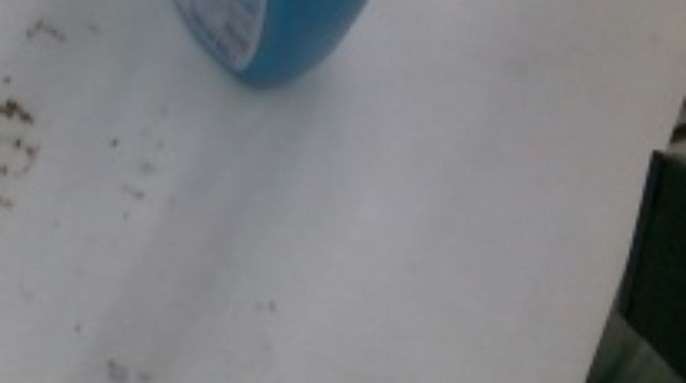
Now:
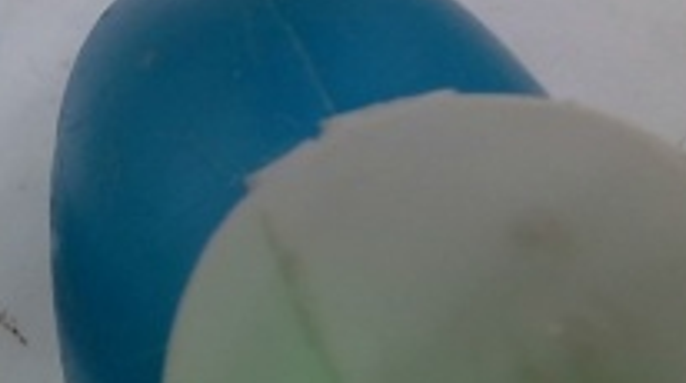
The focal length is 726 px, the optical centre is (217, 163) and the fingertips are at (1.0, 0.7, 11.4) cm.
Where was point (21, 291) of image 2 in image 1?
[53, 2]
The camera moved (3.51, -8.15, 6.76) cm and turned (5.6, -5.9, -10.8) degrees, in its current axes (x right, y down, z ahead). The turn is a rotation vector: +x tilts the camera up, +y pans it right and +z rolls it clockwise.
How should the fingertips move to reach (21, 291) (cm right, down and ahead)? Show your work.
Same point in image 1: (53, 2)
Lens distortion: small
With the camera's turn undone = (53, 2) rotated by (-5.6, 5.9, 10.8) degrees = (157, 57)
Shift in y = 57 - 291 = -234 px
Pixels from centre = 57 - 163 = -106 px
Depth = (focal length * move down - pixels from centre * move ahead) / shift = (726 * (-8.15) - (-106) * 6.76) / (-234) = (-5916.9 - (-716.56)) / (-234) = -5200.34 / (-234) = 22.2 cm
Right of the camera = (x - centre x) * depth / focal length = (21 - 217) * 22.2 / 726 = -6.0 cm
Down from the camera = (y - centre y) * depth / focal length = (291 - 163) * 22.2 / 726 = 3.9 cm
From the fingertips = (right, down, depth) - fingertips = (-6.0, 3.9, 22.2) - (1.0, 0.7, 11.4) = (-7.0, 3.2, 10.8) cm
Is that point where the fingertips would close? no
